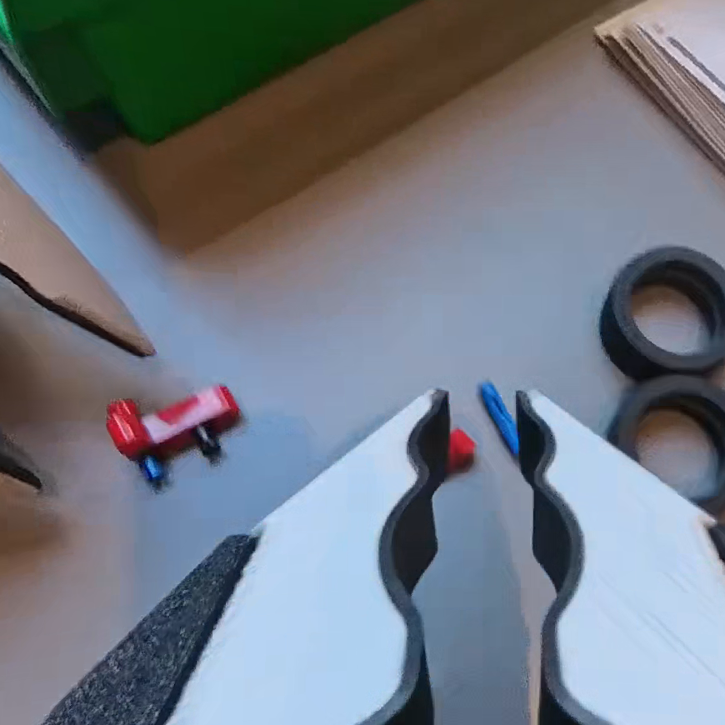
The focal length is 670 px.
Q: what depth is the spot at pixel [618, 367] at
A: 20.0 cm.
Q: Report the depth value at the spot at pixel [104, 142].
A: 24.7 cm.
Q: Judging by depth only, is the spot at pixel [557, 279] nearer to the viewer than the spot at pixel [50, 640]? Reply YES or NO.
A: NO.
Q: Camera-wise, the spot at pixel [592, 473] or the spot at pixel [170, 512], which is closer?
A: The spot at pixel [592, 473].
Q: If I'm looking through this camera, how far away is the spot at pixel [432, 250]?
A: 22.2 cm.
